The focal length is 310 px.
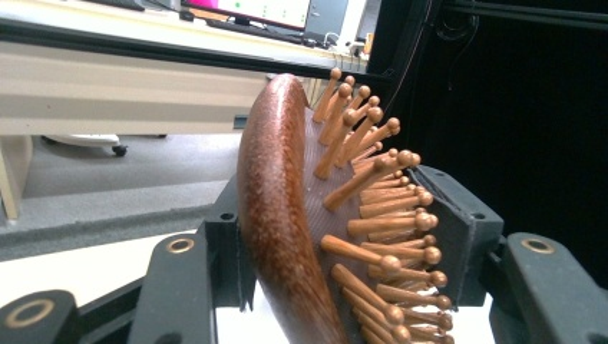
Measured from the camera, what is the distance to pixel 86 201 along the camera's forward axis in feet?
4.106

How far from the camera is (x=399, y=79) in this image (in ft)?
4.122

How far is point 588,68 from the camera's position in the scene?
35.81 inches

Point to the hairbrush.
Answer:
(277, 215)

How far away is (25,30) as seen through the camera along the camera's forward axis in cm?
66.9

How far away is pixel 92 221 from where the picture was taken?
115.9cm

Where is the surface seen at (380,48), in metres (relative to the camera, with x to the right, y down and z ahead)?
(0.301, -0.492, 1.226)

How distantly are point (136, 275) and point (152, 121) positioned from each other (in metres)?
1.052

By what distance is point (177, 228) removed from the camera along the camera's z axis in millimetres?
1260

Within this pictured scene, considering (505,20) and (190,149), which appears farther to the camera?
(190,149)

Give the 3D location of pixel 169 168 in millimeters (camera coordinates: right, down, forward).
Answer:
(-699, -20, 1612)

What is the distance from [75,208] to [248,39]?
942 mm

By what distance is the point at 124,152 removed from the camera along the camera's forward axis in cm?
161.5

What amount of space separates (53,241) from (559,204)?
5.616 ft

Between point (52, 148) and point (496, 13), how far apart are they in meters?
2.009

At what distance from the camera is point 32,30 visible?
67.5 centimetres

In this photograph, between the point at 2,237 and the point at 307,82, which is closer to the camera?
the point at 2,237
